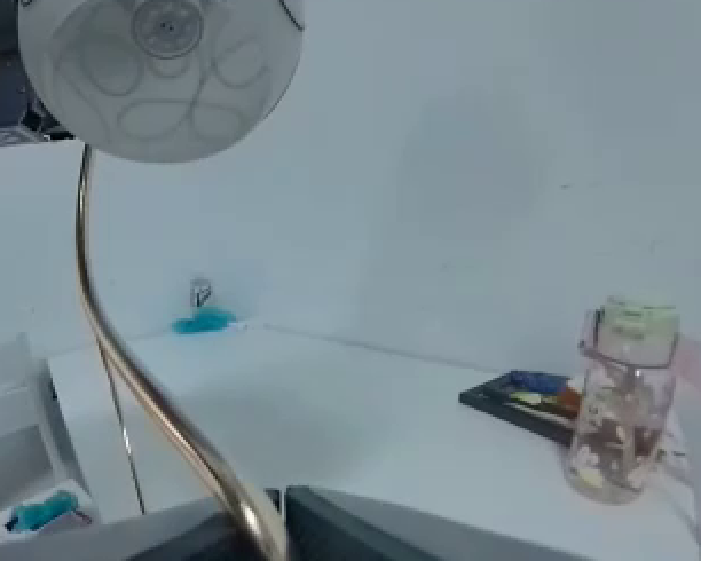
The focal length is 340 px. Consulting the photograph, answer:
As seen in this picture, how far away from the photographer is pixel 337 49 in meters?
0.750

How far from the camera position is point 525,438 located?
14.71 inches

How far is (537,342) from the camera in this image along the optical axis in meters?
0.559

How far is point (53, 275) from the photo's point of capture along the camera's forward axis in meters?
0.704

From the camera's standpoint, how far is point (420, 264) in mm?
687

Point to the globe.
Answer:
(159, 24)

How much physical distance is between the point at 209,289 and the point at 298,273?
374 millimetres

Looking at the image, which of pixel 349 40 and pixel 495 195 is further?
pixel 349 40

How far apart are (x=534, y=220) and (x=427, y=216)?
194 millimetres

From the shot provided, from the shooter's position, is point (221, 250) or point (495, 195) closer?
point (495, 195)

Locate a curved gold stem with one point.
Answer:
(140, 376)

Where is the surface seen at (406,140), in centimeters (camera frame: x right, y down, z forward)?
(11.5, -27.4, 68.0)

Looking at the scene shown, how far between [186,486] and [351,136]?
72.6 centimetres

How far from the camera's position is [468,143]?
0.607 metres

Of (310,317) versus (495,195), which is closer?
(495,195)

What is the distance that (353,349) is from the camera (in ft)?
2.477

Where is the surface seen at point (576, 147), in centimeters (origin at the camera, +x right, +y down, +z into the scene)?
(34.9, -20.7, 49.8)

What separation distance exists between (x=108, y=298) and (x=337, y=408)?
77.0 cm

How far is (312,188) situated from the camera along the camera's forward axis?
83.6 cm
